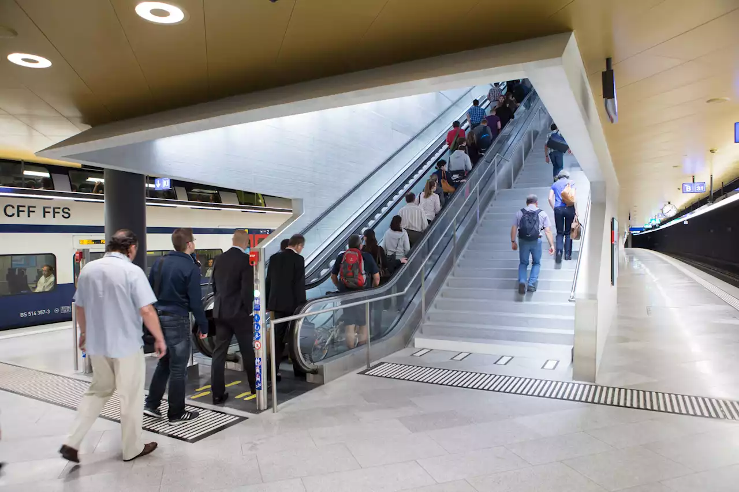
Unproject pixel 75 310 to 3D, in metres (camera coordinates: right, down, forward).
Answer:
(-3.88, 0.84, 6.17)

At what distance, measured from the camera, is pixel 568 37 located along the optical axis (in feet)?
10.8

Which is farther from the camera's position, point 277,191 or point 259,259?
point 277,191

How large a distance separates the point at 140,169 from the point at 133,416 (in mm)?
4906

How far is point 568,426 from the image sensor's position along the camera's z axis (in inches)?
159

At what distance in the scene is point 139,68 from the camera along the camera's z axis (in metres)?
4.07

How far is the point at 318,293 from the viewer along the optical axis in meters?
7.41

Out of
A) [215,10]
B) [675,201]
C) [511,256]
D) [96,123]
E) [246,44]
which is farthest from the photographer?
[675,201]

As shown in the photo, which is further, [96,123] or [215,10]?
[96,123]

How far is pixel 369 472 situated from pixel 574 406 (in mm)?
2366

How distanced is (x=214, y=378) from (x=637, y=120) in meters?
6.01

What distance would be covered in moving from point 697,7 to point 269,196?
51.5 feet

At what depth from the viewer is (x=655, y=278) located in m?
17.6

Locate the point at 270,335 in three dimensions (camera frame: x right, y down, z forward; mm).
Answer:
(-979, 891, 4629)

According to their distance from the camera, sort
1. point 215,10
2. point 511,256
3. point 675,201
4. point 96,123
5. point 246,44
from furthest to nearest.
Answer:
point 675,201
point 511,256
point 96,123
point 246,44
point 215,10

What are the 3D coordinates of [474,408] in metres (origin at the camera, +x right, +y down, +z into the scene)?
(1.01, 1.56, 4.49)

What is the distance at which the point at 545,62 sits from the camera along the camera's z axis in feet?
10.5

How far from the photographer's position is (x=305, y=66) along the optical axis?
408 centimetres

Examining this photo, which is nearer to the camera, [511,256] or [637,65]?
[637,65]

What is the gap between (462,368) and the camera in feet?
19.6

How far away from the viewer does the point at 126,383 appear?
3420 millimetres

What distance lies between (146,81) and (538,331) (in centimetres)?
594

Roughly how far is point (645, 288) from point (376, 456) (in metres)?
13.9
